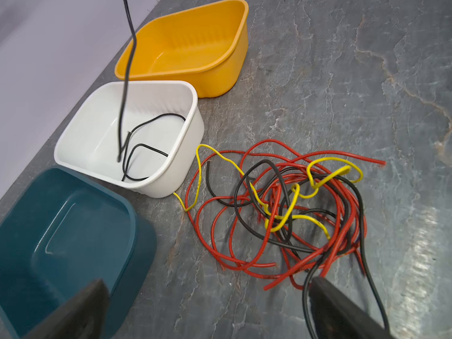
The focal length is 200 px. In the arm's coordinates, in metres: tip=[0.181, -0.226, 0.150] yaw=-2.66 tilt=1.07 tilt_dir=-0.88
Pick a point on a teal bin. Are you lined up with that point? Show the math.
Teal bin: pixel (72, 235)
Spot straight below the gripper: (252, 303)
Gap right in the image ~ -0.274 m
Gap up in the image ~ 0.093 m
Image right, in the arm's axes = (cos(yaw), sin(yaw)) = (cos(-2.66), sin(-2.66)) = (-0.886, -0.463)
Image up, in the arm's axes = (-sin(yaw), cos(yaw)) = (0.463, -0.886)
Move = gap right * image right + gap up * image up = -0.274 * (-0.886, -0.463) + 0.093 * (0.463, -0.886) = (0.286, 0.044) m
Goal = tip + move = (0.181, -0.226) + (0.286, 0.044) = (0.467, -0.182) m
Distance to move = sqrt(0.286**2 + 0.044**2) = 0.289 m
Lined up (within 0.02 m)? 0.289 >= 0.02, so no
